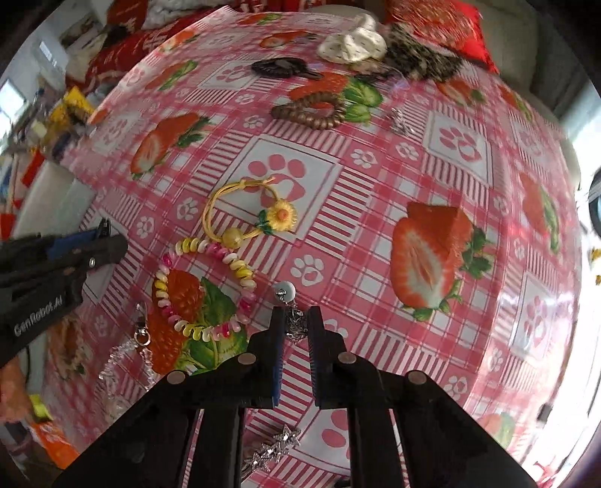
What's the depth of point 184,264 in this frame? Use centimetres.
14.4
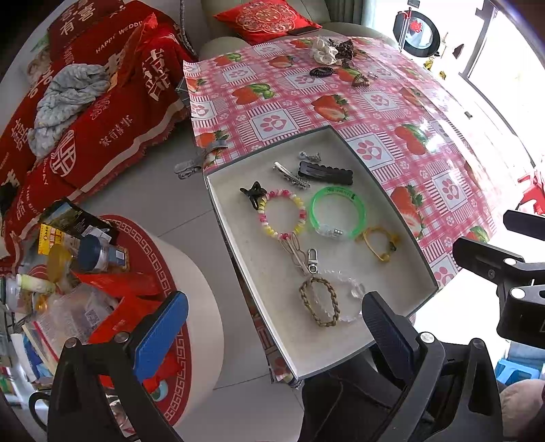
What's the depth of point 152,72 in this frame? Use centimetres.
60.1
